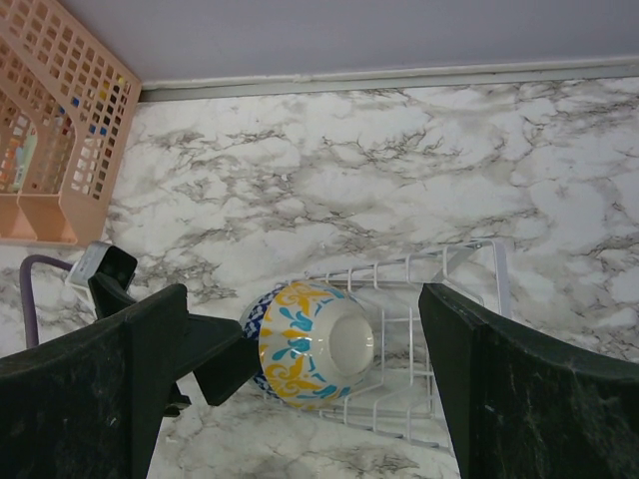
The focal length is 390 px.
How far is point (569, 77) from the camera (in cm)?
51.8
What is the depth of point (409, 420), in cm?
44.8
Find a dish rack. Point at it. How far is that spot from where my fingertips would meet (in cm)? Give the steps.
Where the fingertips would meet: at (303, 289), depth ≈ 14.9 cm
Dish rack: at (397, 404), depth ≈ 46.3 cm
Ahead = object depth − fingertip depth = 46.3 − 14.9 = 31.4 cm
Right of the fingertips ≈ 9.7 cm
Down from the fingertips ≈ 17.5 cm
Distance = √(ahead² + right² + down²) = √(31.4² + 9.7² + 17.5²) = 37.2 cm
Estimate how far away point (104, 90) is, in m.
0.635
